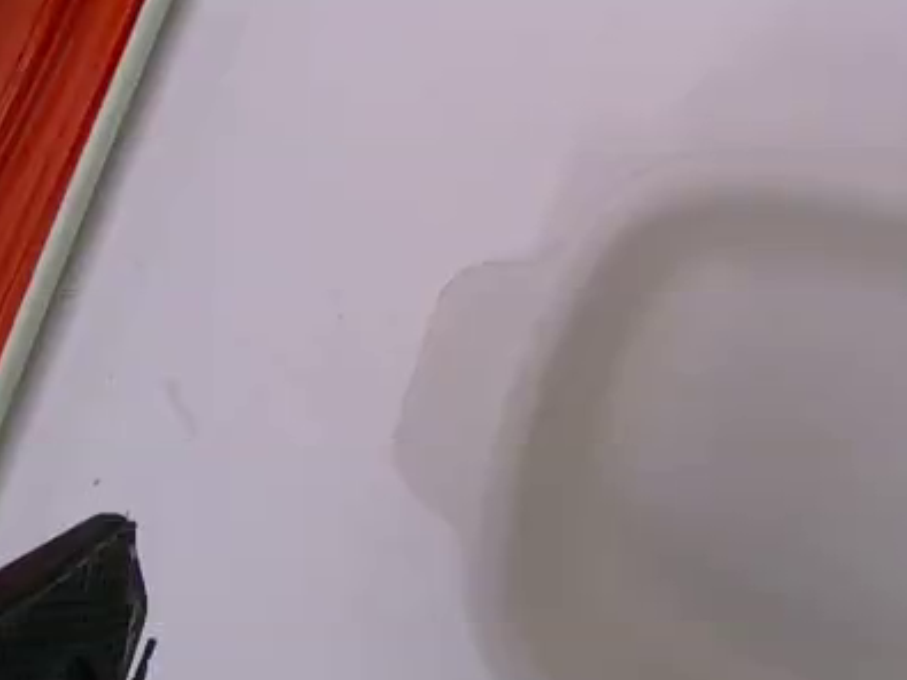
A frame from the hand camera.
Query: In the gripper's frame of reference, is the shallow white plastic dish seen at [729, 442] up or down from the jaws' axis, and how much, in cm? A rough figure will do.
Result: Shift 8 cm down.
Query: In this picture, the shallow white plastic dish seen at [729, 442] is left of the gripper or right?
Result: Right.
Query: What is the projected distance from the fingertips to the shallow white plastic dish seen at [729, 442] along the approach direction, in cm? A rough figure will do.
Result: Roughly 12 cm ahead of the tips.
